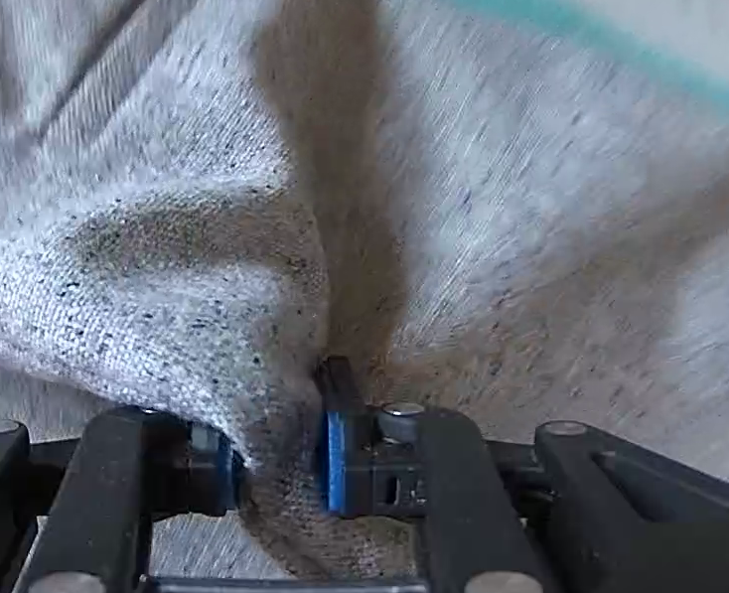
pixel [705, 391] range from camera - 21.6 cm
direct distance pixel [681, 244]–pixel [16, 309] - 18.4 cm
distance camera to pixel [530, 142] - 20.1 cm
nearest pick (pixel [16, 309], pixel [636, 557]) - Pixel [636, 557]
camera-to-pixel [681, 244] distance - 21.5 cm
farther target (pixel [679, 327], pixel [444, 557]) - Pixel [679, 327]
